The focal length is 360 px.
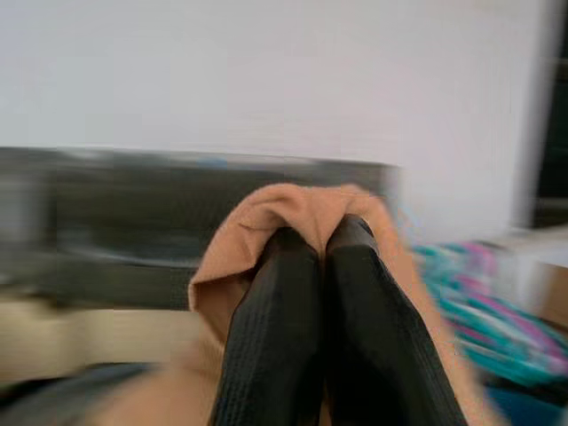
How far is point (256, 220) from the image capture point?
83mm

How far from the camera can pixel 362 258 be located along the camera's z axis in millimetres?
68

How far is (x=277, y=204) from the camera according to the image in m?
0.082

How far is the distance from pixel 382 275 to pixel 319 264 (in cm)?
1.3

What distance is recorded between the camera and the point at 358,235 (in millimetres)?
77

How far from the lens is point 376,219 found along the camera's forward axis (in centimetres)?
9.9

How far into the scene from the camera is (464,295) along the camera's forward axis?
0.498 meters

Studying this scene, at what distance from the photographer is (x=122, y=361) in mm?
413

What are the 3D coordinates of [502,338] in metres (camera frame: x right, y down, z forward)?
(0.292, 0.173, 0.461)

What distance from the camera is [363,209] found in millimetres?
97

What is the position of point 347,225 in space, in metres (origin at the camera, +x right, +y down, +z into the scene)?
(0.015, 0.004, 0.083)

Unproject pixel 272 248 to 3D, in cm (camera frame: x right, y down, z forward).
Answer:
(-0.2, 0.9, 7.6)

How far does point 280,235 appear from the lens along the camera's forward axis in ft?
0.258

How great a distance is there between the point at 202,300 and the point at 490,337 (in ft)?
1.649
